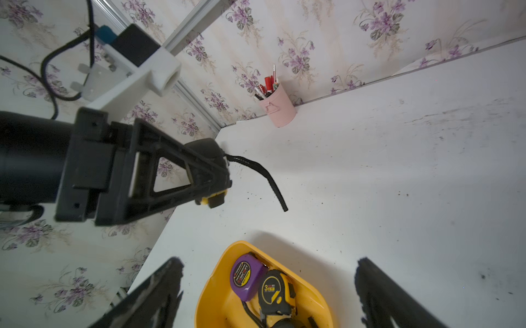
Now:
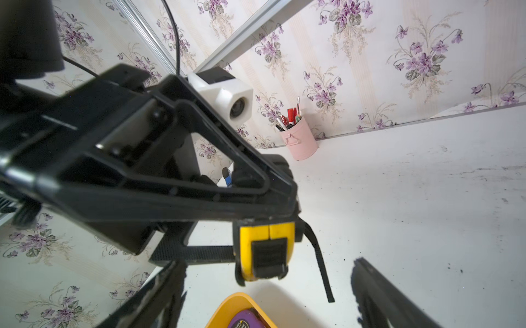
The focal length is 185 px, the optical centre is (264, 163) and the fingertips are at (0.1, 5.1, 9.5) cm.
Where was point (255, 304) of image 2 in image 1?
[253, 246]
